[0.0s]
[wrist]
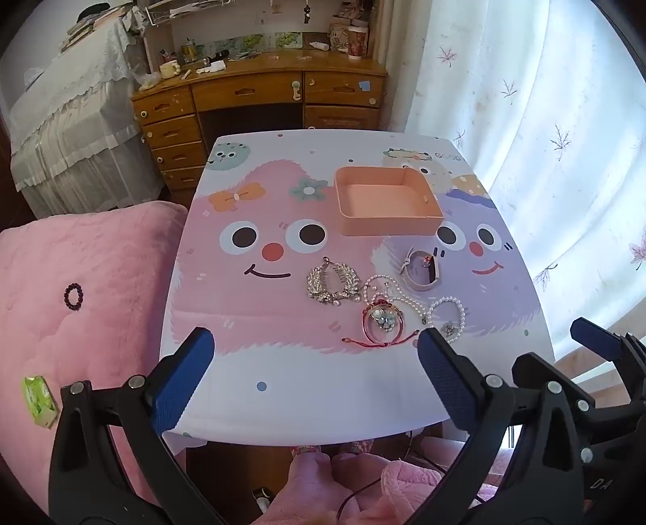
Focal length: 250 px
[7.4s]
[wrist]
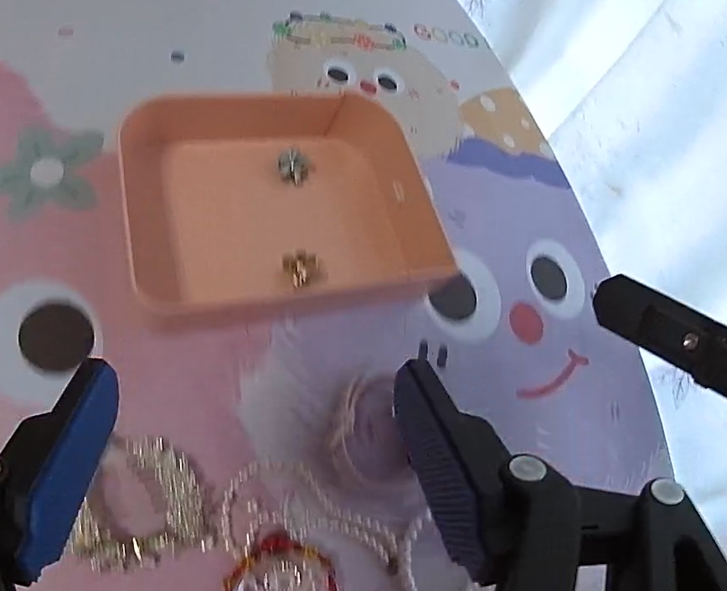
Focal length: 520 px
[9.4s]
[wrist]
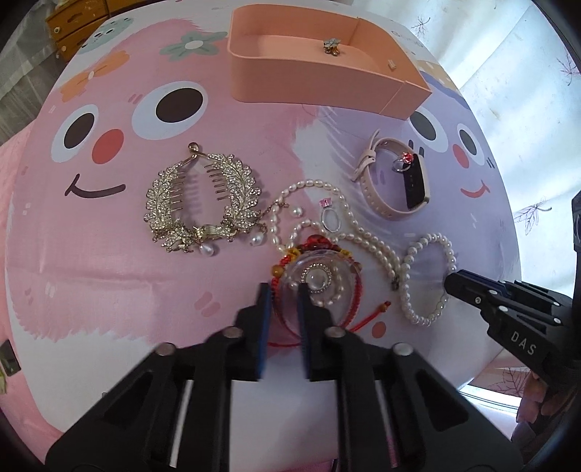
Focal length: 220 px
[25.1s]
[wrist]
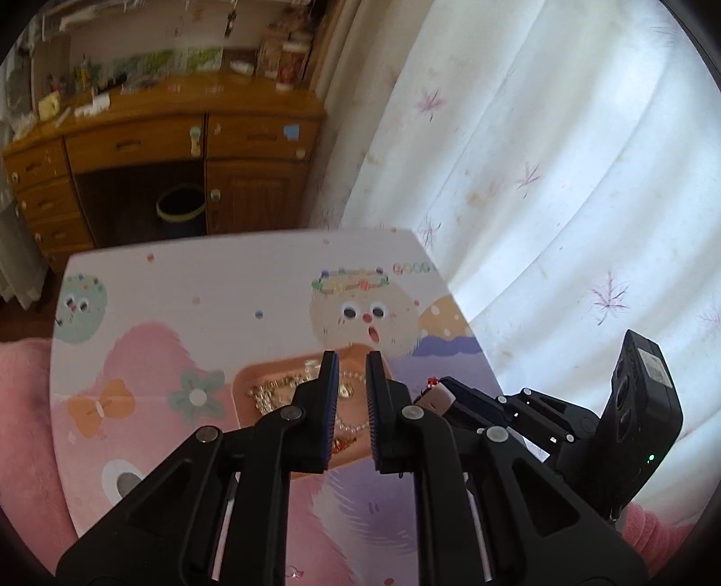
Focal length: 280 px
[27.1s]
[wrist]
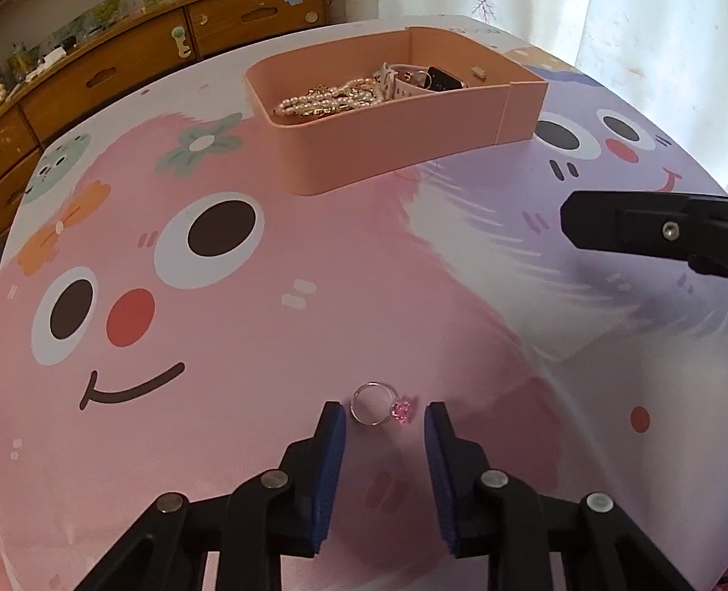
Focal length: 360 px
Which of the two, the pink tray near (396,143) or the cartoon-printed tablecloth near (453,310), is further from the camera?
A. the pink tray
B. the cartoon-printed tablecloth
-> A.
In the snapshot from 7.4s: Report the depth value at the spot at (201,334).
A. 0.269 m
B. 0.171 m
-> A.
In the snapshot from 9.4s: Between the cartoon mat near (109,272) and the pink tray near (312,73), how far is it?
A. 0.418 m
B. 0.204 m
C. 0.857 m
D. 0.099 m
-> B.
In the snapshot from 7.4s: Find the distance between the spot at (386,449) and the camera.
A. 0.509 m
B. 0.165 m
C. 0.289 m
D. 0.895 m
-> C.
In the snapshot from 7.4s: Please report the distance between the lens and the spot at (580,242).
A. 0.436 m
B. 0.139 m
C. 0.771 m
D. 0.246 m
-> A.
